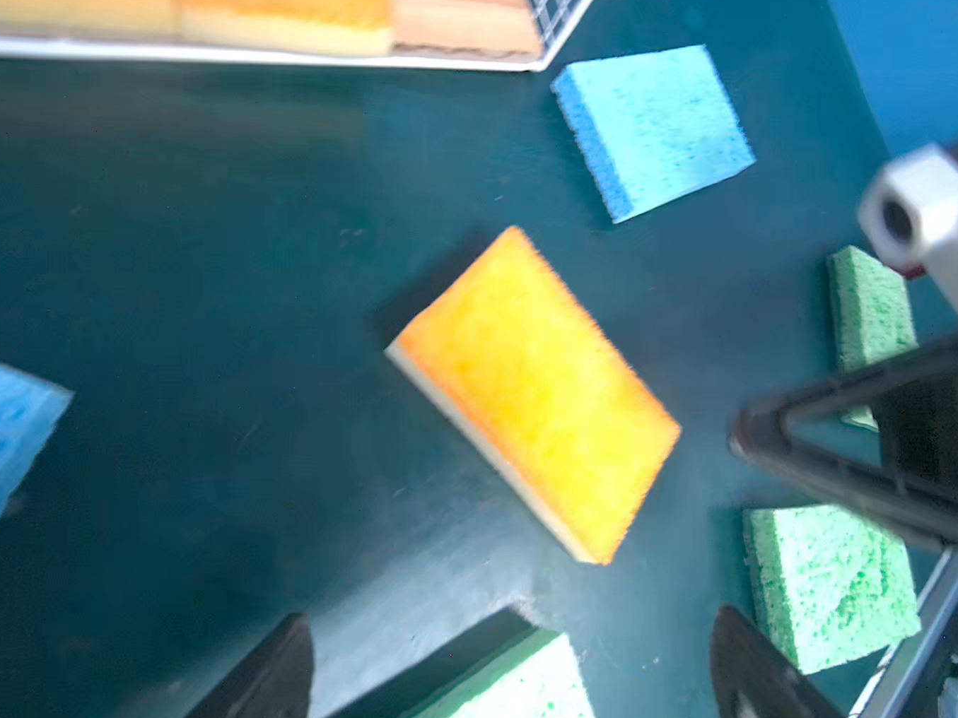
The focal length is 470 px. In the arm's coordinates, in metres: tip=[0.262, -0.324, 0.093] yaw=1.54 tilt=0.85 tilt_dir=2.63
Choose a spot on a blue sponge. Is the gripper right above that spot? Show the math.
Blue sponge: pixel (645, 108)
Spot straight below the gripper: (391, 579)
Offset right in the picture: about 0.119 m
Offset up in the picture: about 0.217 m
Picture right, in the arm's axes = (cos(yaw), sin(yaw)) = (cos(1.54), sin(1.54)) = (0.031, 1.000)
Picture up, in the arm's axes = (-sin(yaw), cos(yaw)) = (-1.000, 0.031)
Move = offset right * picture right + offset up * picture up = 0.119 * (0.031, 1.000) + 0.217 * (-1.000, 0.031) = (-0.213, 0.126) m
Goal = tip + move = (0.262, -0.324) + (-0.213, 0.126) = (0.049, -0.198) m
Length of the move = sqrt((-0.213)^2 + 0.126^2) = 0.247 m
Lined up (within 0.02 m)? 0.247 >= 0.02, so no
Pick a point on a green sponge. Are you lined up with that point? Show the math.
Green sponge: pixel (834, 597)
Spot straight below the gripper: (391, 579)
Offset right in the picture: about 0.225 m
Offset up in the picture: about -0.021 m
Picture right, in the arm's axes = (cos(yaw), sin(yaw)) = (cos(1.54), sin(1.54)) = (0.031, 1.000)
Picture up, in the arm's axes = (-sin(yaw), cos(yaw)) = (-1.000, 0.031)
Move = offset right * picture right + offset up * picture up = 0.225 * (0.031, 1.000) + (-0.021) * (-1.000, 0.031) = (0.028, 0.224) m
Goal = tip + move = (0.262, -0.324) + (0.028, 0.224) = (0.290, -0.100) m
Length of the move = sqrt(0.028^2 + 0.224^2) = 0.226 m
Lined up (within 0.02 m)? 0.226 >= 0.02, so no
